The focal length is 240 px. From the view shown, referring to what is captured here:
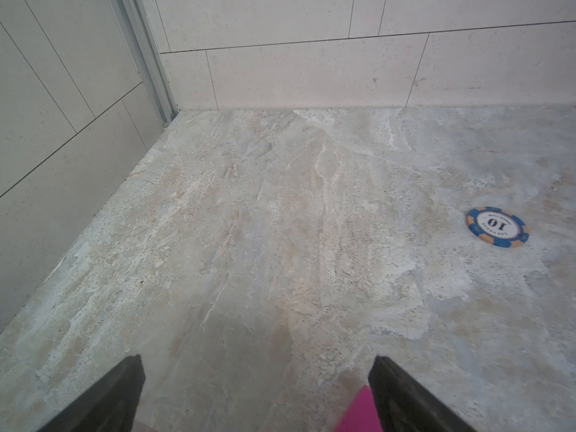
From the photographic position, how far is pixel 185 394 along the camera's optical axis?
5.53 inches

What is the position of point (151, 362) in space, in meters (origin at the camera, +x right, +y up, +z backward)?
(-0.095, -0.095, -0.152)

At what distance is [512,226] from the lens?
225mm

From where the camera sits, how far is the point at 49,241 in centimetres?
24.7

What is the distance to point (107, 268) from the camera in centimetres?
20.1

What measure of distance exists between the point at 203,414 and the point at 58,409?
0.098 metres

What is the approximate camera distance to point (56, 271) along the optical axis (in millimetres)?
199

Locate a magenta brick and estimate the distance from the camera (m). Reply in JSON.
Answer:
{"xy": [359, 411], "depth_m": 0.127}

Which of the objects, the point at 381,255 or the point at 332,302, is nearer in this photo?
the point at 332,302

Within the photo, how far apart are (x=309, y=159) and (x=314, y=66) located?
0.549 feet

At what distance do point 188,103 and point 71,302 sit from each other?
1.206 feet

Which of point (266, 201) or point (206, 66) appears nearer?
point (266, 201)

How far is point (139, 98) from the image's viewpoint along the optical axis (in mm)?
376

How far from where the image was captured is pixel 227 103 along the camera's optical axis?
43.3 cm

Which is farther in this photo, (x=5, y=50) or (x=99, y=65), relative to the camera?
(x=99, y=65)

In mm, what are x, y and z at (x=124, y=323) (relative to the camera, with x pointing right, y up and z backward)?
(-128, -79, -169)

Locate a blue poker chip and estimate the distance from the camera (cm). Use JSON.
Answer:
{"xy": [497, 227], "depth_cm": 22.5}

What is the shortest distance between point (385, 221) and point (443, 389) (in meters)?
0.123

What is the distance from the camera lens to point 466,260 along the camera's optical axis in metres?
0.207
